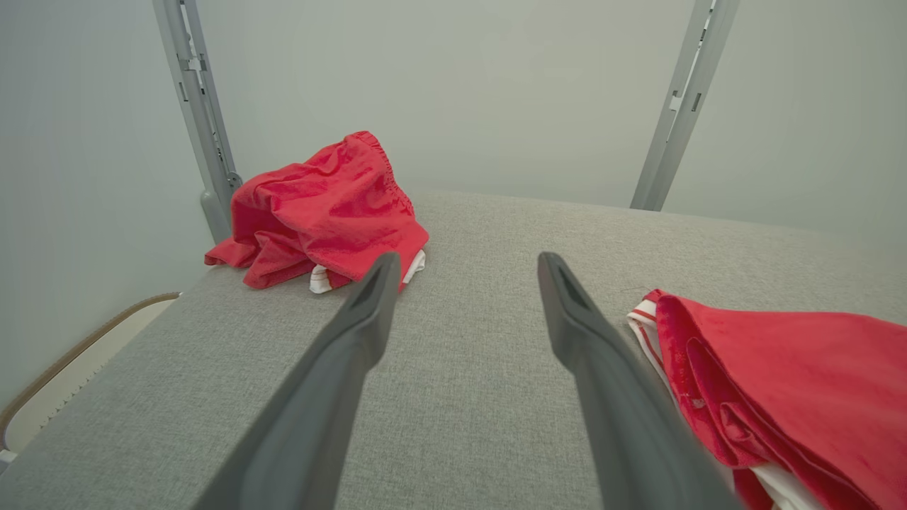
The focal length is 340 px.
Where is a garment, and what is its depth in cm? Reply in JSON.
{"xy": [322, 211], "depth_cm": 26.9}
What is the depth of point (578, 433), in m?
0.204
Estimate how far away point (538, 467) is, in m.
0.190
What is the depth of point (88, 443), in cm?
18.9
